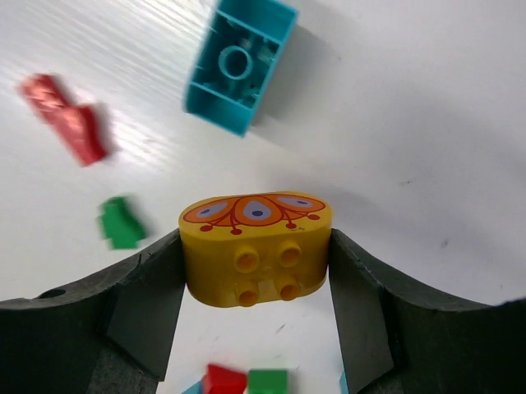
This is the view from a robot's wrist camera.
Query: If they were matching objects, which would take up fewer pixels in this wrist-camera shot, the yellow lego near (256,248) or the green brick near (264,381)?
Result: The green brick.
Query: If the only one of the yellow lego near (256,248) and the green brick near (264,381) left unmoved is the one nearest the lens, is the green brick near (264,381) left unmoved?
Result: No.
